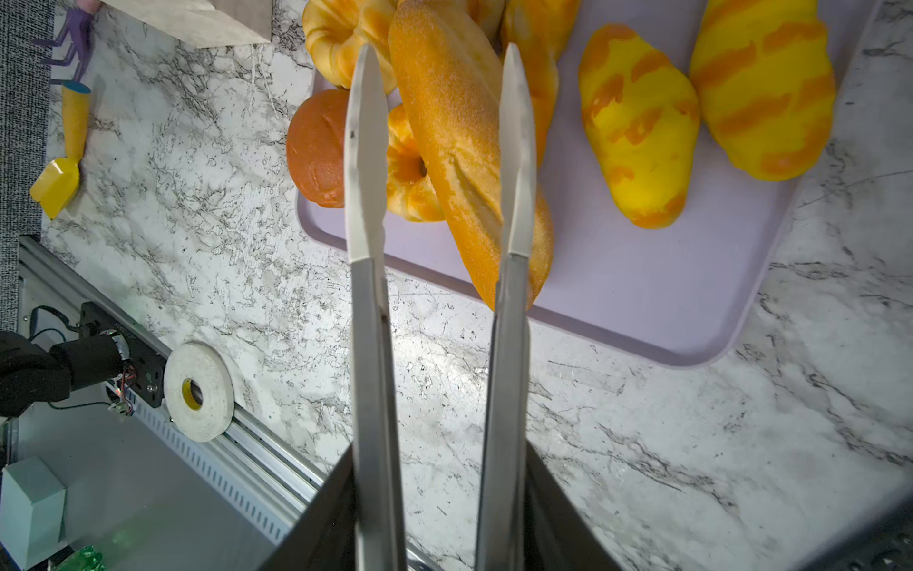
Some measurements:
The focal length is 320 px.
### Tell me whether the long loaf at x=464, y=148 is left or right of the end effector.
right

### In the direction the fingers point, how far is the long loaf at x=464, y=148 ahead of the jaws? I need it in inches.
4.9

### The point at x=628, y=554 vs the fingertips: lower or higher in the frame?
lower

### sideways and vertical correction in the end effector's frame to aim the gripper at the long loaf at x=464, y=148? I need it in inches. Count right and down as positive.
(0.5, -2.6)

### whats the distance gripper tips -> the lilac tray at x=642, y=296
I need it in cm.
20.9

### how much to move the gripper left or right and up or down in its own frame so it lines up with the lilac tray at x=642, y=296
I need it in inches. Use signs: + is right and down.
(5.9, 1.3)

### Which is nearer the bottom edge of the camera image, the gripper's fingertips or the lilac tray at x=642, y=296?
the gripper's fingertips

